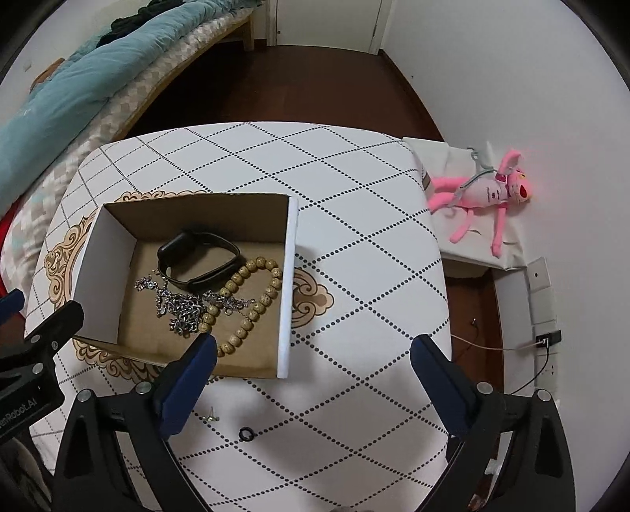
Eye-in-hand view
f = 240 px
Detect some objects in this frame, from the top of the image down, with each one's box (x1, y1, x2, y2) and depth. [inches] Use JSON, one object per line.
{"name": "pink plush toy", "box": [428, 150, 531, 258], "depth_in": 18.8}
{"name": "open cardboard box", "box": [71, 193, 298, 378], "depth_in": 7.2}
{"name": "wooden bead bracelet", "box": [198, 256, 282, 358], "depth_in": 7.3}
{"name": "silver chain necklace", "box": [134, 270, 256, 337], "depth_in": 7.4}

